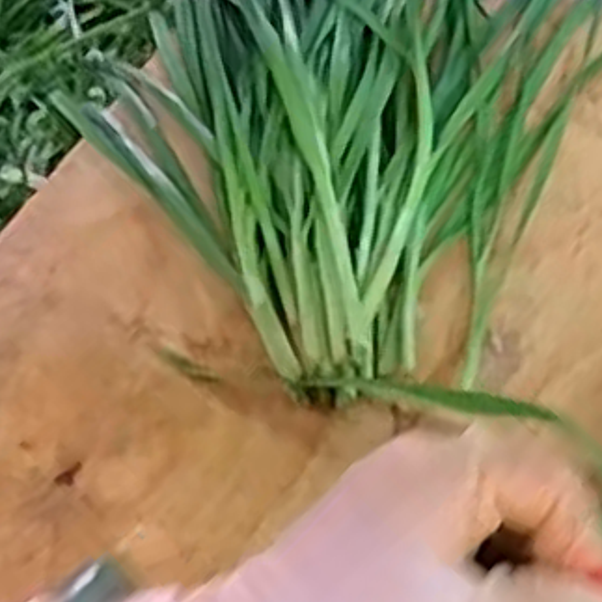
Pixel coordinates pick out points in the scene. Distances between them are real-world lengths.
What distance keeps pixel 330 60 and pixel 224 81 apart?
0.248 ft

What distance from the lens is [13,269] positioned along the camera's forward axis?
1.749 feet

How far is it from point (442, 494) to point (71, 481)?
8.95 inches

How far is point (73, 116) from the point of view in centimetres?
60.8

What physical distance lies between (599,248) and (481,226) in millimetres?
55

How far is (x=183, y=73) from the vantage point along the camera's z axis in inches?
25.43

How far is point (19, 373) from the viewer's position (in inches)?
19.66

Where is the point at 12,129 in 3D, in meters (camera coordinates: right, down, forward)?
(-0.221, -0.132, 0.886)

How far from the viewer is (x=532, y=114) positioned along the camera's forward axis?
1.890 ft

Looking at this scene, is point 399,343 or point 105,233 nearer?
point 399,343

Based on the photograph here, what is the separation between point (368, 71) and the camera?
546 mm

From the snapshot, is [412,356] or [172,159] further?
[172,159]

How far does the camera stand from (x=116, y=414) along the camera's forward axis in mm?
480

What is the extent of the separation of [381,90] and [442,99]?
0.120 feet

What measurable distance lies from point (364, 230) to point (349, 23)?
14.3cm

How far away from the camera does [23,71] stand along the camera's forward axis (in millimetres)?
986

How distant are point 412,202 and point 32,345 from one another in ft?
0.581

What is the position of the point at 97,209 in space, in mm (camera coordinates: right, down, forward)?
(-98, -45, 561)

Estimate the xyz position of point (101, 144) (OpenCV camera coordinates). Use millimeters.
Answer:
(-101, -79, 582)

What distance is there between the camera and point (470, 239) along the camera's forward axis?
51.8cm

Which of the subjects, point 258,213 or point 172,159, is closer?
point 258,213

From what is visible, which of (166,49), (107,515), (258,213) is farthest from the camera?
(166,49)

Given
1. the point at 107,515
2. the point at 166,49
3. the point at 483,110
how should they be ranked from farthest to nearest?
1. the point at 166,49
2. the point at 483,110
3. the point at 107,515
